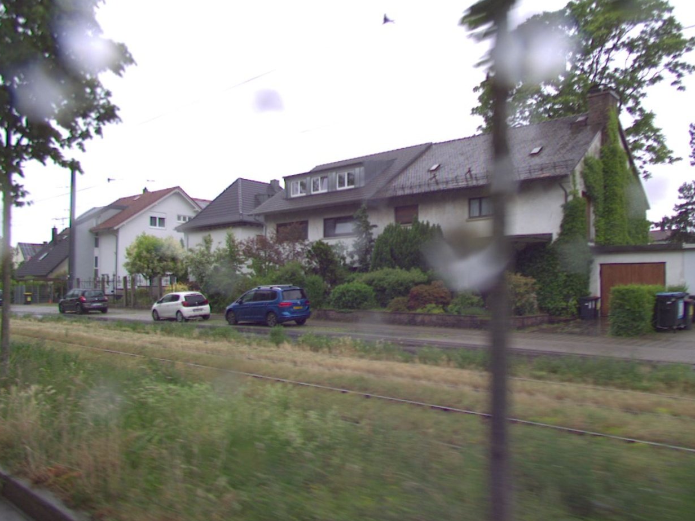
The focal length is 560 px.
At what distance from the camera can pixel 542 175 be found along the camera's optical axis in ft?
80.4

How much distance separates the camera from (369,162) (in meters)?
38.3

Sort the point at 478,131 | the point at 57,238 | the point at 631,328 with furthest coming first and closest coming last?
the point at 57,238
the point at 631,328
the point at 478,131

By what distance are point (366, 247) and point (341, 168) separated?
240 inches

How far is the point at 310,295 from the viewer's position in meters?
27.7

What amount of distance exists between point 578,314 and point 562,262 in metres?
2.28

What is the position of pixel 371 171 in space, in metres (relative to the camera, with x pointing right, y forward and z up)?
(1.45, 33.54, 5.11)

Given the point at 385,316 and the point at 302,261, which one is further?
the point at 302,261

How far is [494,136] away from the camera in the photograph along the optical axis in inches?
103

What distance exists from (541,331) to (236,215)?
102 feet

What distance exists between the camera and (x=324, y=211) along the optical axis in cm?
3452

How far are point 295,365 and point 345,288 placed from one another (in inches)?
682

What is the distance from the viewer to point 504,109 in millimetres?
2467

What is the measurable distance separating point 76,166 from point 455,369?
24.8 ft

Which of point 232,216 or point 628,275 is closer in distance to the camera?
point 628,275

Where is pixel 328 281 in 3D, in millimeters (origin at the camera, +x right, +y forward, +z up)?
(-971, 28805, -1048)

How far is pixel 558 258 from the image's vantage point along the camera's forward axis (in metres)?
24.1

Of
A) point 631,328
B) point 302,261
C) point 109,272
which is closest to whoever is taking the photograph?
point 631,328

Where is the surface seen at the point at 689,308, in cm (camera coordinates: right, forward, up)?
(1170, 1872, -158)

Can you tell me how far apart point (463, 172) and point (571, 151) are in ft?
18.2

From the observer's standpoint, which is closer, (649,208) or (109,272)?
(649,208)

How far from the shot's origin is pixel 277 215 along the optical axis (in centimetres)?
3587

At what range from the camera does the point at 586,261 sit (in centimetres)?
2417
